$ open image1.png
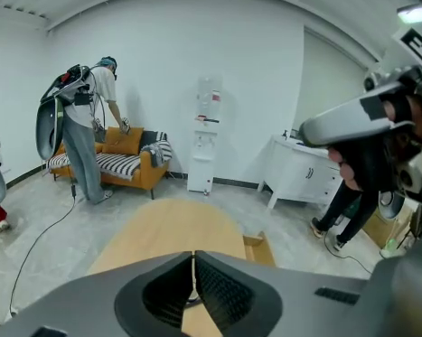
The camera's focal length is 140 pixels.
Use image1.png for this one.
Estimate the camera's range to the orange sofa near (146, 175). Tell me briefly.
It's about 118 cm away.
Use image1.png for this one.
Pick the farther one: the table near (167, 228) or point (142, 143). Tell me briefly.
That's point (142, 143).
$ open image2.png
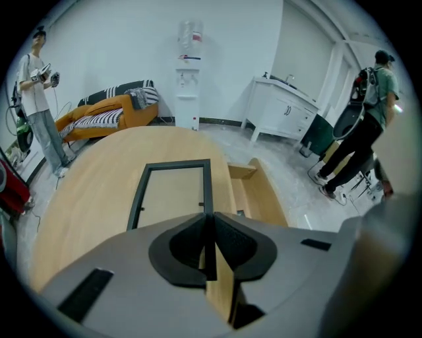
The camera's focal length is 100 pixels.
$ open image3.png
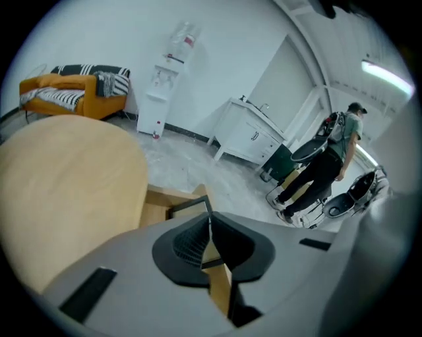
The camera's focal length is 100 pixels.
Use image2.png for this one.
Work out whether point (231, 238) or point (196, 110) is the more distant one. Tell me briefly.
It would be point (196, 110).
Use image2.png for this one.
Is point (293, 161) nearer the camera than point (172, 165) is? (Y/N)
N.
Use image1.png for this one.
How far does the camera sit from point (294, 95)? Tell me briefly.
The depth is 156 cm.
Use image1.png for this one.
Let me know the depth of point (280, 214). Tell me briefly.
Approximately 145 cm.
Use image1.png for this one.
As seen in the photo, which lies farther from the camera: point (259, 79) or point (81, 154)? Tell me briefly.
Probably point (259, 79).
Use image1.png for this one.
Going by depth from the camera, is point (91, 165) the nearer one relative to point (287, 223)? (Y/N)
Y.
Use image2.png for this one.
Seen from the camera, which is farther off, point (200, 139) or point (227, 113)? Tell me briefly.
It's point (227, 113).
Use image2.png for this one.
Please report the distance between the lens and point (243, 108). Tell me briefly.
Point (243, 108) sits about 134 cm away.
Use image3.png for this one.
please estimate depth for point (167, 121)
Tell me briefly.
Close to 124 cm.
